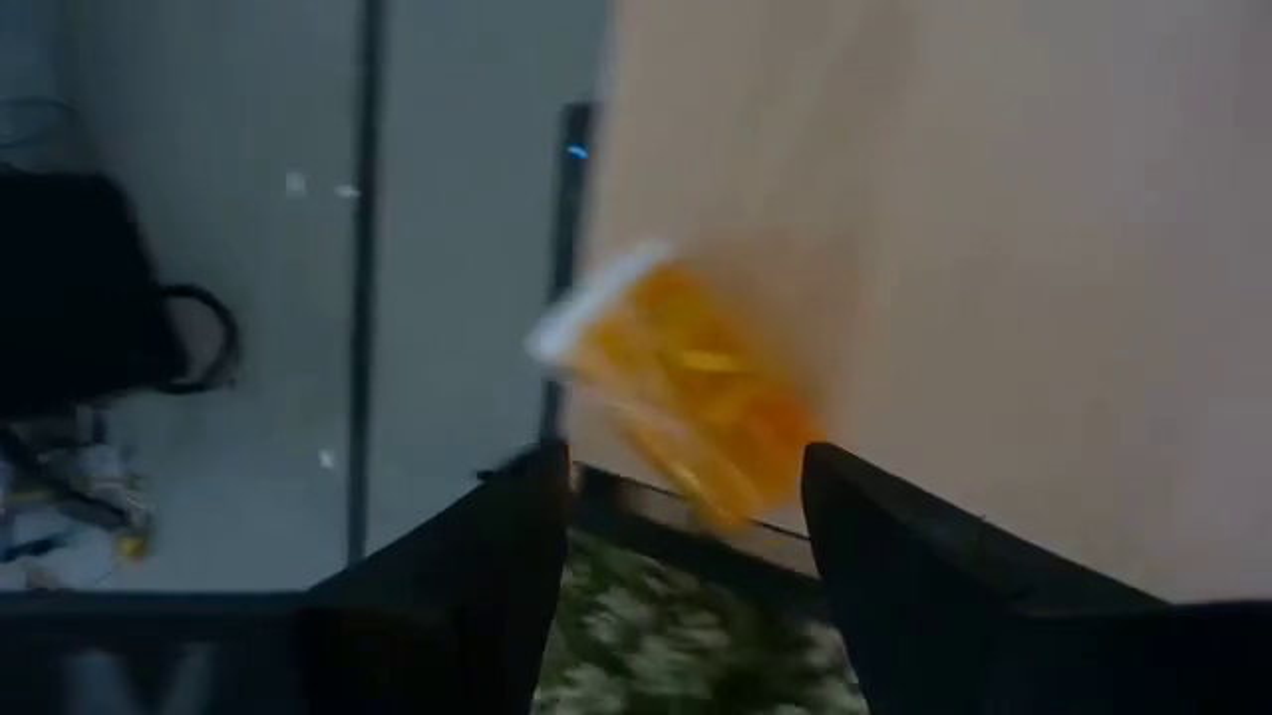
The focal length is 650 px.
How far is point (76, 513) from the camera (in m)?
2.210
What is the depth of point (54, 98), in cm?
174.0
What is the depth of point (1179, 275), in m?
0.135
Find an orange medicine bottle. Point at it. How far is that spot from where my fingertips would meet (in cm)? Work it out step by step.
Where the fingertips would meet: at (700, 476), depth ≈ 11.0 cm
Orange medicine bottle: at (676, 406), depth ≈ 15.9 cm
Forward = object depth − fingertip depth = 15.9 − 11.0 = 4.9 cm
Right of the fingertips ≈ -0.1 cm
Down from the fingertips ≈ -0.9 cm
Straight-line distance = √(forward² + right² + down²) = √(4.9² + (-0.1)² + (-0.9)²) = 5.0 cm
